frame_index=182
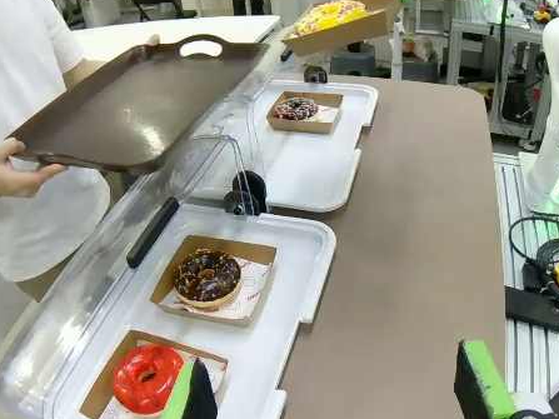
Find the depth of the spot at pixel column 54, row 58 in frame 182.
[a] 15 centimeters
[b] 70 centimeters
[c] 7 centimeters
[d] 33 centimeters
[b] 70 centimeters
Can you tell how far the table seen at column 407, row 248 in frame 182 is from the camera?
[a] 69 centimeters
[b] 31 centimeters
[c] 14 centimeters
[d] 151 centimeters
[a] 69 centimeters
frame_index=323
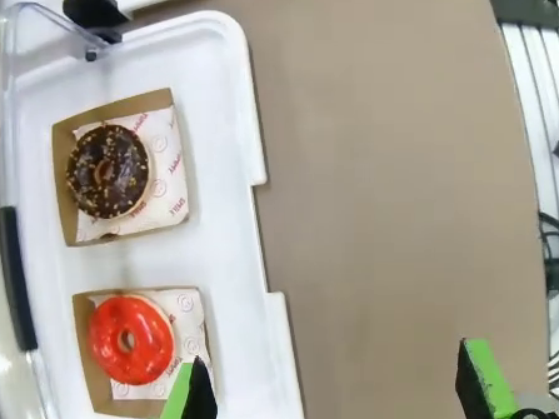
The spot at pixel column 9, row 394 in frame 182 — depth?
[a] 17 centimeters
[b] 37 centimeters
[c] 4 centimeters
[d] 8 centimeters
[b] 37 centimeters
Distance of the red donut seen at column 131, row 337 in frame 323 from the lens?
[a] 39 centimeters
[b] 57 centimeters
[a] 39 centimeters
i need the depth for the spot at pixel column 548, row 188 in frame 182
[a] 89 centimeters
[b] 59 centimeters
[a] 89 centimeters
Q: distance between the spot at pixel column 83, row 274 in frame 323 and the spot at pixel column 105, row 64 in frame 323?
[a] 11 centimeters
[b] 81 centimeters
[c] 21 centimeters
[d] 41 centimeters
[c] 21 centimeters
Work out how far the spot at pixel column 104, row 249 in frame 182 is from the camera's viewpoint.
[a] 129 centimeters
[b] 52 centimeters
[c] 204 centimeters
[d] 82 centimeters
[b] 52 centimeters
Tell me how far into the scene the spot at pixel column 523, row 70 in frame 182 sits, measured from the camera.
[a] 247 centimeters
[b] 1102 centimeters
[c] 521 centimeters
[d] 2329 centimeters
[a] 247 centimeters
